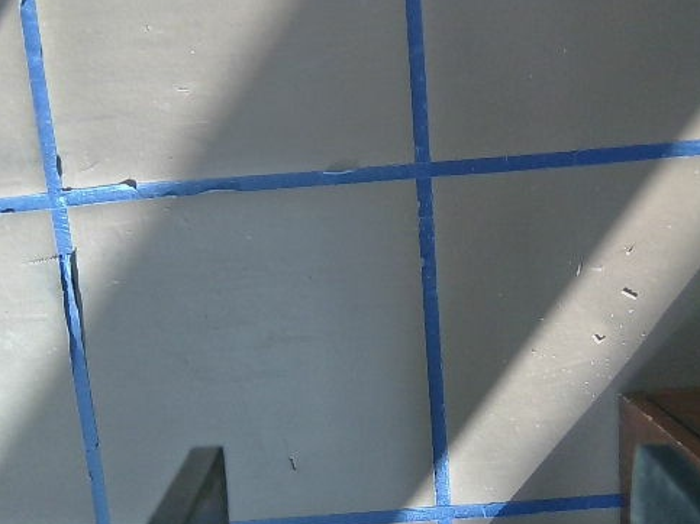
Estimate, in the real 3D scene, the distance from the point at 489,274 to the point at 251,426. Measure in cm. 19 centimetres
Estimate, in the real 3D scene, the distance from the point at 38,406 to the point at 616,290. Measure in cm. 39 centimetres
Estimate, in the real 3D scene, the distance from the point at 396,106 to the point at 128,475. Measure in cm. 31 centimetres
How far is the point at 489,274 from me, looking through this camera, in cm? 44 centimetres
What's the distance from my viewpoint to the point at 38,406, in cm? 46 centimetres
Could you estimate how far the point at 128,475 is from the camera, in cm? 47 centimetres
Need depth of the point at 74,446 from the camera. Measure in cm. 47 centimetres
